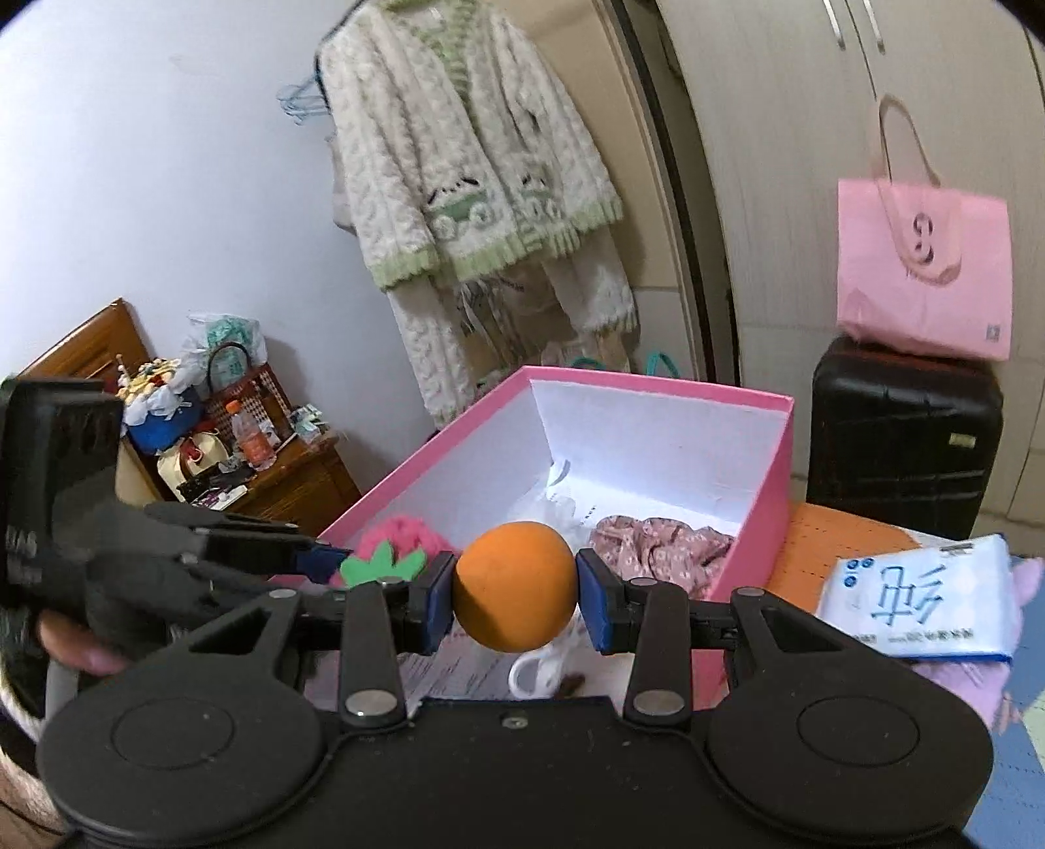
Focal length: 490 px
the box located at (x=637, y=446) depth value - 34.0 cm
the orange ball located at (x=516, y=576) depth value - 12.6 cm
